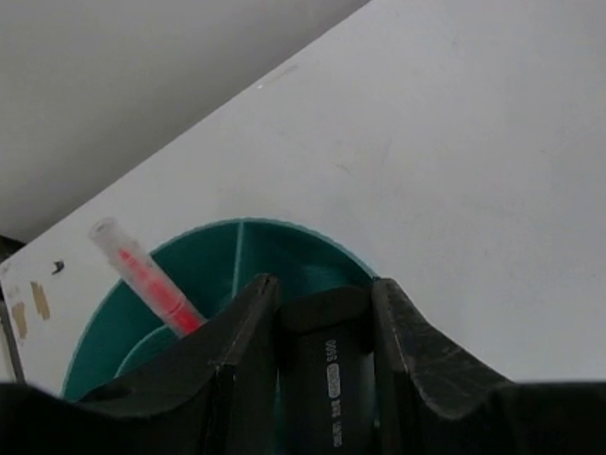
[request] am i right that the cup near <246, 239> is further from camera than the spot at pixel <391, 169>
Reply YES or NO.
[reply] NO
